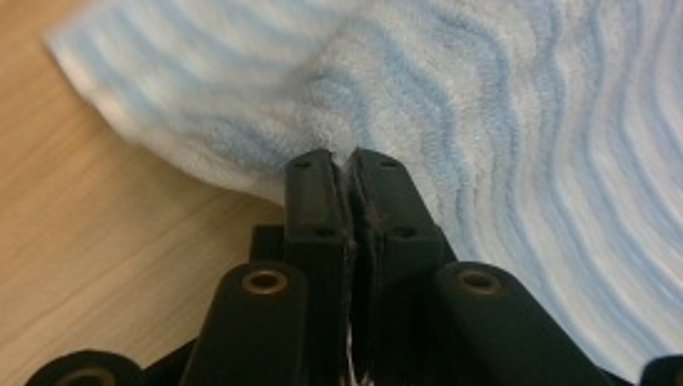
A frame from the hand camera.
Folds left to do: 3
Q1. Give the depth of the spot at (671,245) relative to the camera.
A1. Roughly 201 mm.

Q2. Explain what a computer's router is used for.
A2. A router passes data between networks, such as between a home network and the internet.

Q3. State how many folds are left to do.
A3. 3 folds

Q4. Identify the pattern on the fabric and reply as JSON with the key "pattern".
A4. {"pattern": "stripes"}

Q5. what is distance of the spot at (282,123) to the camera
A5. It's about 167 mm away.

Q6. What's the depth to the towel located at (559,68)?
A6. It's about 188 mm away.

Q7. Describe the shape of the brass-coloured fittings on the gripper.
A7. They are round, like small rings.

Q8. At what distance from the camera does the spot at (225,153) appear?
A8. The camera is 177 mm from the spot at (225,153).

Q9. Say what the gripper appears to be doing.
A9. It seems to be grasping or handling a piece of cloth.

